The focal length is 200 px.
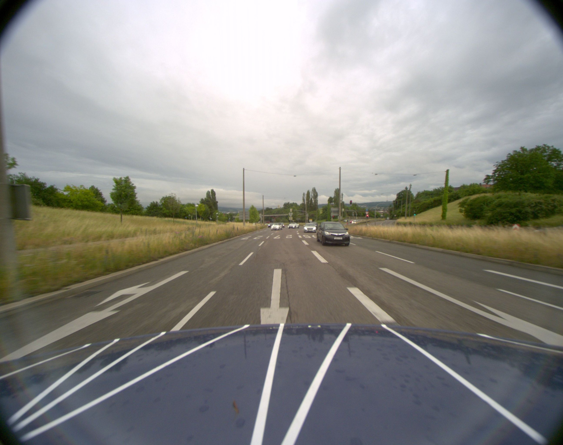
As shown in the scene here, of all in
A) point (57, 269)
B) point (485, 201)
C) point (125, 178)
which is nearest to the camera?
point (57, 269)

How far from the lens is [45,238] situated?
36.2ft

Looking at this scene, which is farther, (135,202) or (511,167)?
(511,167)

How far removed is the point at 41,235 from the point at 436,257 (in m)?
22.2

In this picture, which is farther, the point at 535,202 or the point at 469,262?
the point at 535,202

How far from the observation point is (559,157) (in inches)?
1491

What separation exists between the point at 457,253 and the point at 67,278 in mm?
14502

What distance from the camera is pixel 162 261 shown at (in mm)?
8305

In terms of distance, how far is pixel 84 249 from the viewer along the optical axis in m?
7.66

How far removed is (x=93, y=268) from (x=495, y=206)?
43.5 meters

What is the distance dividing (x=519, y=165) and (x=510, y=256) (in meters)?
50.3

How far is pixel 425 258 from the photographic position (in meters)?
8.75

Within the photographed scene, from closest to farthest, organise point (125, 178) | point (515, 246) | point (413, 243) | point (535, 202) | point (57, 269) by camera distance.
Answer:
point (57, 269) < point (515, 246) < point (413, 243) < point (125, 178) < point (535, 202)

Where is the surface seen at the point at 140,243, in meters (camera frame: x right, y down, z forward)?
(-7.04, 0.95, 9.81)

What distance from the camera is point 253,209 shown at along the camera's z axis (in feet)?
243

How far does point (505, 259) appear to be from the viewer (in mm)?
7599

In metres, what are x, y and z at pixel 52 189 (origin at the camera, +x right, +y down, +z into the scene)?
(-54.63, -8.32, 46.82)

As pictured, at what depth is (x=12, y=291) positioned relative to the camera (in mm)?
3999

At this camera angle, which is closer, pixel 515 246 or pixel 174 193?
pixel 515 246

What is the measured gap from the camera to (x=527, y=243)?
7569 millimetres

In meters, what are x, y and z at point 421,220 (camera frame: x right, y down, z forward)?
(32.13, -1.00, 45.56)

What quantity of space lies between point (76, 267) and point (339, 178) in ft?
121

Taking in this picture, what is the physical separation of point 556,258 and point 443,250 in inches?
154
